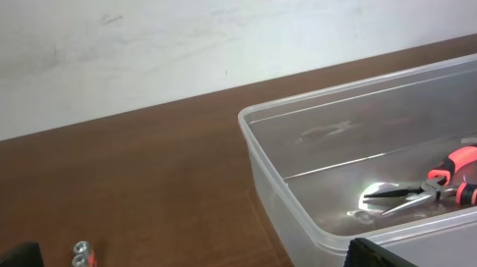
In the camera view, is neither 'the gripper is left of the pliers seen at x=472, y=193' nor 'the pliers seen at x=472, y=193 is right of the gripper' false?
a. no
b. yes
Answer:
b
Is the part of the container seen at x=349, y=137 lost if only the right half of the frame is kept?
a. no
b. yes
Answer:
a
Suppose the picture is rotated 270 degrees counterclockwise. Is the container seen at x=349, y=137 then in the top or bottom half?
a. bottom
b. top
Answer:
a
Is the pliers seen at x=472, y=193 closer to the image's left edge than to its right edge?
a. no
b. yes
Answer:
a
